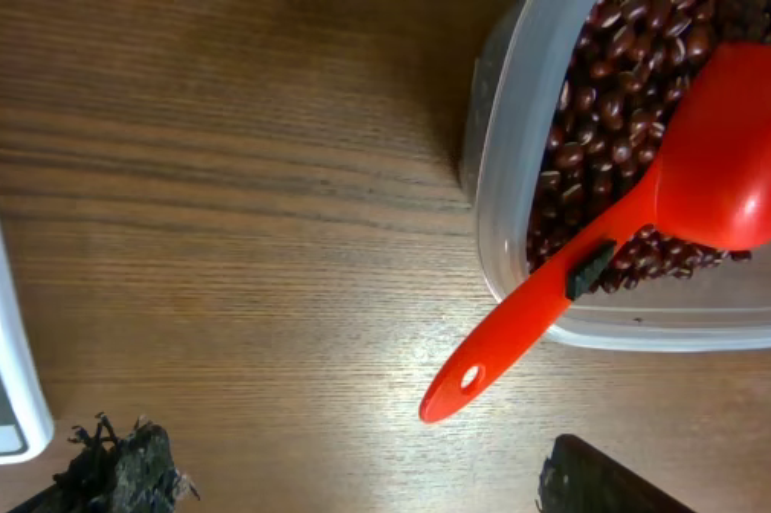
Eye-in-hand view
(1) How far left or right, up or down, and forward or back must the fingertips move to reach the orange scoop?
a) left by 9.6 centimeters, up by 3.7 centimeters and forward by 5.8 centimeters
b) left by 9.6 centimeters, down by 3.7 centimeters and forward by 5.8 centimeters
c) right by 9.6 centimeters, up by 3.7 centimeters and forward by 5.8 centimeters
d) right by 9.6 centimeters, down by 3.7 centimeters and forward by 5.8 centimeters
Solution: c
